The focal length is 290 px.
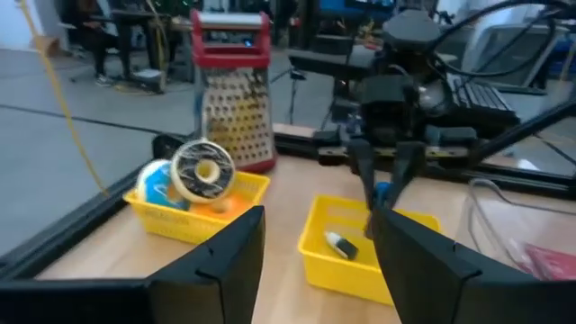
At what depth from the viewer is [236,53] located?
1.449 feet

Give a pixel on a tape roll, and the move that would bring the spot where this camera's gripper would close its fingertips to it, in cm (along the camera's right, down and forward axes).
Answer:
(202, 171), offset (-12.4, -1.1, 26.8)

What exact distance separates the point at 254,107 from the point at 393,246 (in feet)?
1.37

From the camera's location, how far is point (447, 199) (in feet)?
1.62

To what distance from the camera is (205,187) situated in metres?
0.37

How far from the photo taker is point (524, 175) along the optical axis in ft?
1.85

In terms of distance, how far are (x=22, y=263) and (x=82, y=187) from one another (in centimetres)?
192.6

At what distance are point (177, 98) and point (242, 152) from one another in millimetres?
3620

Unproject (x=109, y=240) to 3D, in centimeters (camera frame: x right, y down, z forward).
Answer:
(-22.3, 9.3, 35.6)

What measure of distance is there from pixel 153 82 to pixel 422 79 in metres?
4.24

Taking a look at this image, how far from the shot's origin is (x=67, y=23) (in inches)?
149.37

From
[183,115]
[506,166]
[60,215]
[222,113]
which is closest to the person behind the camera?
[222,113]

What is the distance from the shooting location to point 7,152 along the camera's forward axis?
7.289ft

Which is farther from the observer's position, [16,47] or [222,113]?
[16,47]

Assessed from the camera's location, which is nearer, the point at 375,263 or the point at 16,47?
the point at 375,263

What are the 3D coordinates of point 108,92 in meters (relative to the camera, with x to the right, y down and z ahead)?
(-2.381, -0.952, 3.779)

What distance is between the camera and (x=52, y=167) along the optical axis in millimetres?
2076

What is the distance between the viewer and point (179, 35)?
425.9cm
